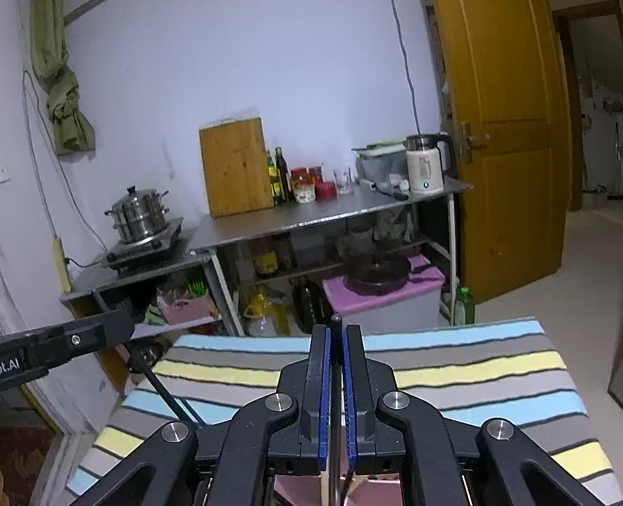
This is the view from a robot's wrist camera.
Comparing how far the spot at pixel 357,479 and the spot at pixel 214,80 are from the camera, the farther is the spot at pixel 214,80.
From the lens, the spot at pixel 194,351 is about 2.1 feet away.
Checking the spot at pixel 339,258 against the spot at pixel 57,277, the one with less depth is the spot at pixel 57,277.
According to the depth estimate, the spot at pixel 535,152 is 4.7 feet from the camera.
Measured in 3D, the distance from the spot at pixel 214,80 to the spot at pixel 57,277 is 3.8 feet.
